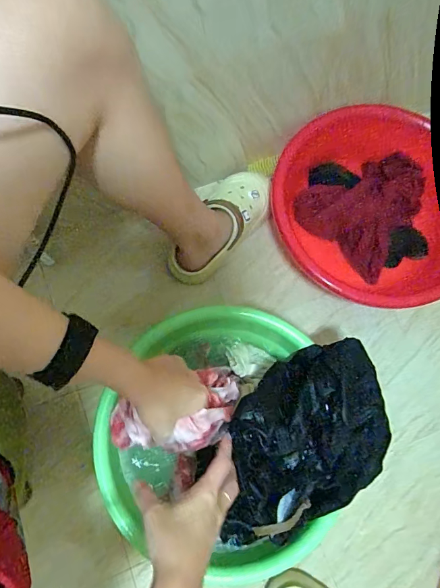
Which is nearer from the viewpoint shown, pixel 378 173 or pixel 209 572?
pixel 209 572

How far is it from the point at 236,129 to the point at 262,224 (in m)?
0.17

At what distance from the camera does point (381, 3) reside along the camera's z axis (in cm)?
49.0

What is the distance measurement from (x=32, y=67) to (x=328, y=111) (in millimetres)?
494

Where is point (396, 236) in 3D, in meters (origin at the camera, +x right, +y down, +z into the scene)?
(0.331, -0.107, 0.729)

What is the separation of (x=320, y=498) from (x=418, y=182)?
0.56m

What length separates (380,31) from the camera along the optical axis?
54.1 cm

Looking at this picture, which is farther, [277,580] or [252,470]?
[277,580]

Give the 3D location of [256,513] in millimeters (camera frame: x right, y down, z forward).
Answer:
(46, 275, 486)

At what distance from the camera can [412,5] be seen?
1.670 ft

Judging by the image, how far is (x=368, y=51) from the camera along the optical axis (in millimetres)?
575

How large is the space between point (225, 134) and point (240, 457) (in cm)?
49.9

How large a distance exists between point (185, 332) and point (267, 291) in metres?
0.21

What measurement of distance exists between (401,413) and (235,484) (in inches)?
15.44

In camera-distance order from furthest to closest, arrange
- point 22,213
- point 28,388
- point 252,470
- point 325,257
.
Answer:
point 325,257, point 28,388, point 252,470, point 22,213

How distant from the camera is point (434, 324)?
69.6 cm

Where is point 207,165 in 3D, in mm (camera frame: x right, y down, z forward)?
(-22, -230, 699)

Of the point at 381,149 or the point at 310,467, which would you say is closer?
the point at 310,467

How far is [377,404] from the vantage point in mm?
531

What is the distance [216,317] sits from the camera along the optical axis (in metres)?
0.59

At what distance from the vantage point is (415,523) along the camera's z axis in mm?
636

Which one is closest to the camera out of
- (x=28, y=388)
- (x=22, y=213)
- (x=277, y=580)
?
(x=22, y=213)

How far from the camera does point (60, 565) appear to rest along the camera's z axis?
23.44 inches
